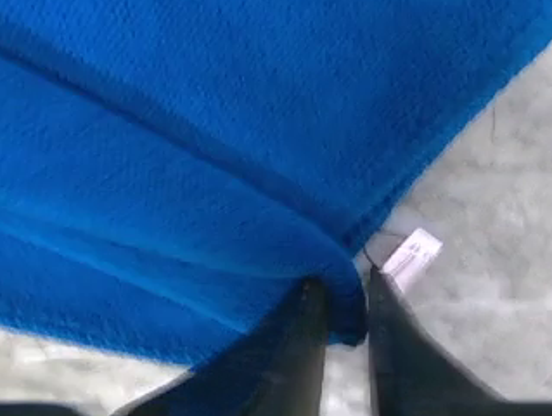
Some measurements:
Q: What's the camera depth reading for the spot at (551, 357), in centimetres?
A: approx. 18.9 centimetres
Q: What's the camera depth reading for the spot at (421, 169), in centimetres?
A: approx. 14.7 centimetres
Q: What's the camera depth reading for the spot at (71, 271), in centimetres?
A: approx. 15.4 centimetres
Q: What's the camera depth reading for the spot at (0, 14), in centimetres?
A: approx. 13.1 centimetres
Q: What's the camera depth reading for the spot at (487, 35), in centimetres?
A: approx. 13.2 centimetres
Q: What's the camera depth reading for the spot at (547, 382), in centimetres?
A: approx. 19.4 centimetres
